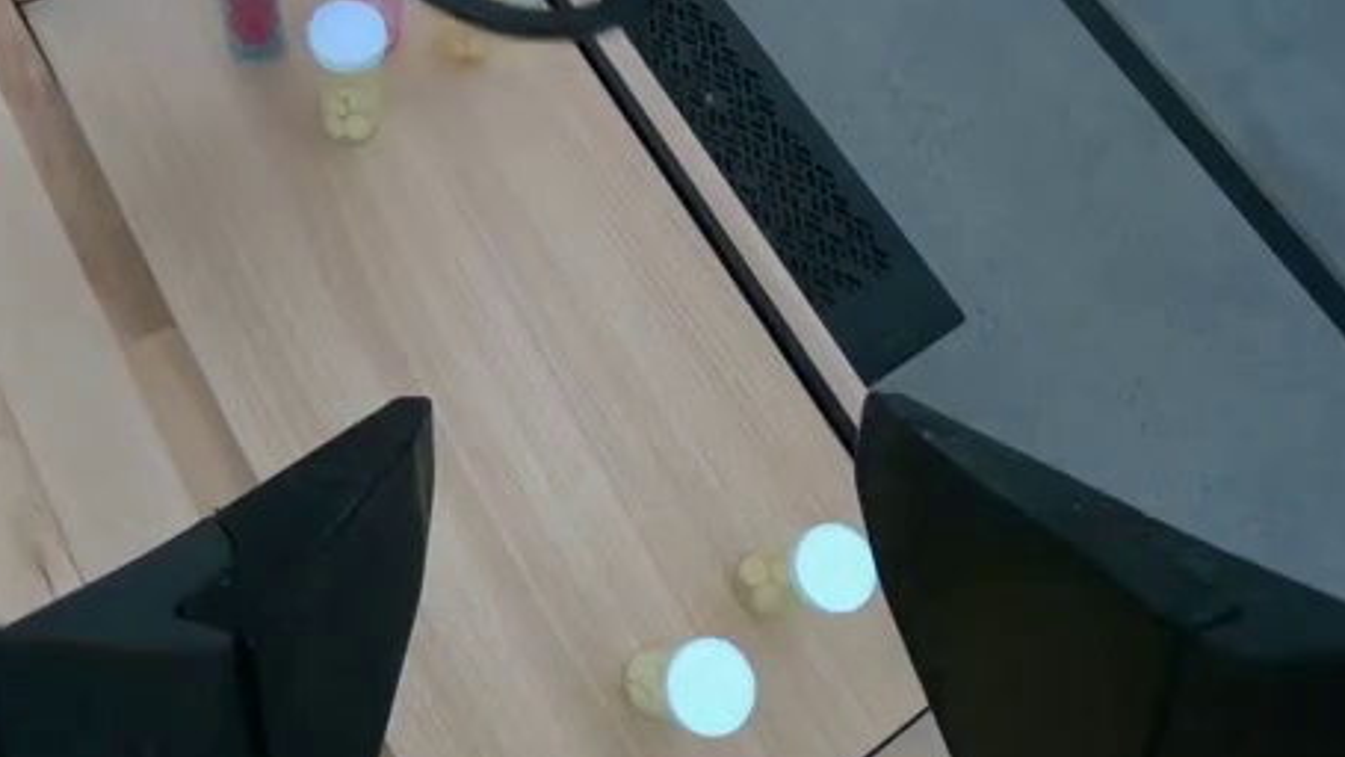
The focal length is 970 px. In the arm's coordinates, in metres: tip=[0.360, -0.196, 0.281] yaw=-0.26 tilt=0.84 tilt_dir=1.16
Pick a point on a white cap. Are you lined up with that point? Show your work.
White cap: at (350, 36)
Going straight down, the gripper lands at: (481, 647)
Gap right in the image ≈ -0.059 m
Gap up in the image ≈ 0.187 m
Image right, in the arm's axes = (cos(yaw), sin(yaw)) = (cos(-0.26), sin(-0.26)) = (0.966, -0.257)
Image up, in the arm's axes = (-sin(yaw), cos(yaw)) = (0.257, 0.966)
Move = gap right × image right + gap up × image up = -0.059 × (0.966, -0.257) + 0.187 × (0.257, 0.966) = (-0.009, 0.196) m
Goal = tip + move = (0.360, -0.196) + (-0.009, 0.196) = (0.351, 0.000) m
Length of the move = √((-0.009)² + 0.196²) = 0.196 m
Lined up (within 0.02 m)? 0.196 ≥ 0.02, so no
